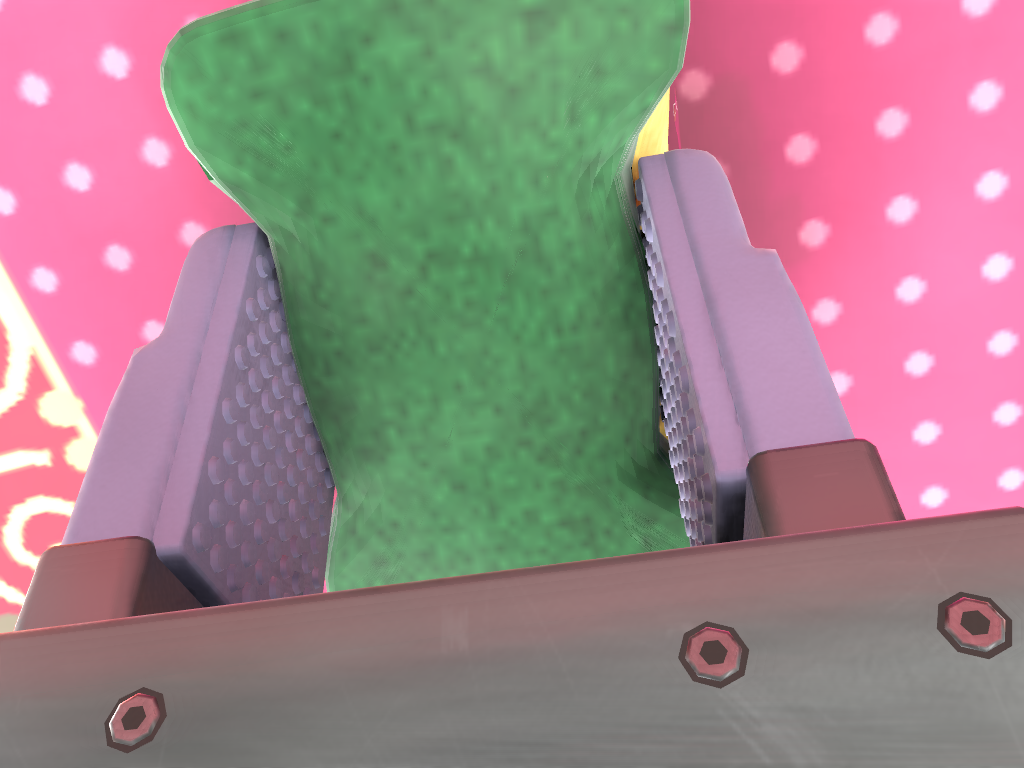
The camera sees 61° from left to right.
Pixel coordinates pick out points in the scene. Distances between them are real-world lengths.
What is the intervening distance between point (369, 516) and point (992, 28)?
0.384ft

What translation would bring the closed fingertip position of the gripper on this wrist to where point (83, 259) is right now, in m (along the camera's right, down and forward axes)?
(-0.066, -0.007, 0.016)

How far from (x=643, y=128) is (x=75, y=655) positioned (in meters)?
0.089

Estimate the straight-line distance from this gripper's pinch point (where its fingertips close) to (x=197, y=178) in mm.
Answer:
50

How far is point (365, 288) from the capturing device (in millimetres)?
114

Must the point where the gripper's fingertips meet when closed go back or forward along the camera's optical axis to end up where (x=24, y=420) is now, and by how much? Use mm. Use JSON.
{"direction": "forward", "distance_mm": 29}

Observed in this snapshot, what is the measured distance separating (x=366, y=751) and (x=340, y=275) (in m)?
0.067

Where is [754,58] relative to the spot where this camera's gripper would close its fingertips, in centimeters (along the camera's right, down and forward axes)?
(4.2, -3.5, 0.0)

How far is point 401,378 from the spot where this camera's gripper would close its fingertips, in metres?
0.020

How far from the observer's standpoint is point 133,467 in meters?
0.091

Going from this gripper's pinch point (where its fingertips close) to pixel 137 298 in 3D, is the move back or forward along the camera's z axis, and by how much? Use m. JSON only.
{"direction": "forward", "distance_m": 0.019}

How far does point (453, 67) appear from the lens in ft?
0.335

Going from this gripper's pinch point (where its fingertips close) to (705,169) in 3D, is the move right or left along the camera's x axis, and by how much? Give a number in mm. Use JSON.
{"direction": "right", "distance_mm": 30}

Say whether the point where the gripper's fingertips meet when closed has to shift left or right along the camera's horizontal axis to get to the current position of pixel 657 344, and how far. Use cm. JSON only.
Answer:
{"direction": "right", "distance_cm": 2.5}

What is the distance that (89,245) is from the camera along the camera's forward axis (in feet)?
0.477

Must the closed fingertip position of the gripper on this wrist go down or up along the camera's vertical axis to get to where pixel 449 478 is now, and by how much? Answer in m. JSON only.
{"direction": "down", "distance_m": 0.028}

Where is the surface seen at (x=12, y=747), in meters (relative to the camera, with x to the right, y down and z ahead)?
(-0.038, 0.027, 0.066)

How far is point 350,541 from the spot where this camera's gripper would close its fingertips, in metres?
0.042

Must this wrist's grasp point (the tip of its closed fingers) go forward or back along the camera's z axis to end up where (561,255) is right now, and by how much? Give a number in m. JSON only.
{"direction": "back", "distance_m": 0.019}

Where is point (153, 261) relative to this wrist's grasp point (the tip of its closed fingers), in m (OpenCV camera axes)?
(-0.054, -0.007, 0.016)
